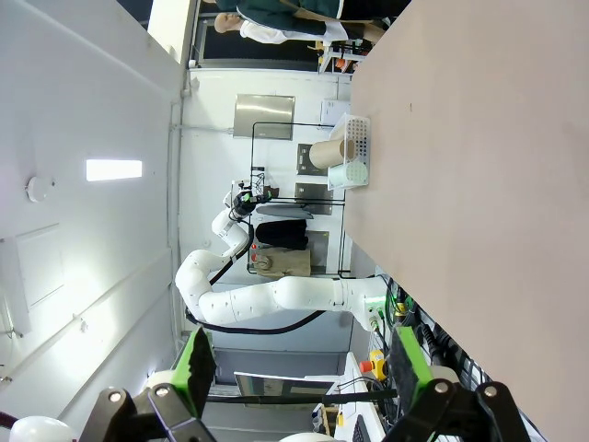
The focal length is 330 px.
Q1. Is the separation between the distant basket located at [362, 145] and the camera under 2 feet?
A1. no

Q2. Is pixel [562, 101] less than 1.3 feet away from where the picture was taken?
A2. yes

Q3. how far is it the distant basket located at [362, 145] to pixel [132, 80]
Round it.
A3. 8 feet

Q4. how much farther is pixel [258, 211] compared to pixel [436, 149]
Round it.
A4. 12 feet

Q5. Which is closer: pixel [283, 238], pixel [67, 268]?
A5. pixel [67, 268]

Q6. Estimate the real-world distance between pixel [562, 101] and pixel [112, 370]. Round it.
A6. 10 feet

